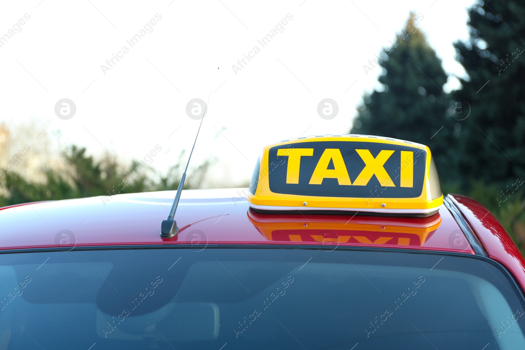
Prompt: Need the yellow taxi sign @ column 346, row 175's length. Reply in plain English.
Response: close to 37.7 cm

Prompt: What's the depth of the car antenna in this frame? Reply in plain English.
Response: The car antenna sits about 112.7 cm away.

